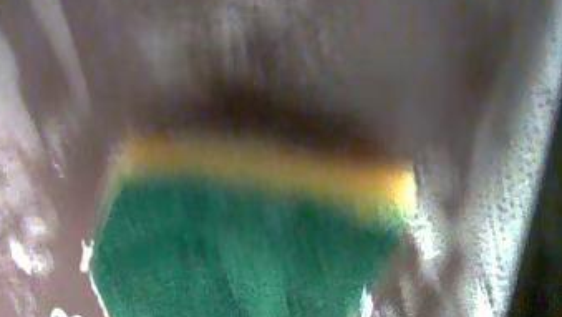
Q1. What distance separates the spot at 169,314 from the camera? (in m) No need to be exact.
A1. Approx. 0.12 meters

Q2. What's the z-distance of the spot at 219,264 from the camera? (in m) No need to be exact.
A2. Approx. 0.11 meters

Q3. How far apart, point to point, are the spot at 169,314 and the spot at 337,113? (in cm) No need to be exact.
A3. Approx. 6 centimeters

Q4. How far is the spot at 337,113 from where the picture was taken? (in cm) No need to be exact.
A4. Approx. 13 centimeters

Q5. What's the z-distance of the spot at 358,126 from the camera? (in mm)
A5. Approx. 133 millimeters

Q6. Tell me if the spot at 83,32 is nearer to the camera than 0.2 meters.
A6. Yep

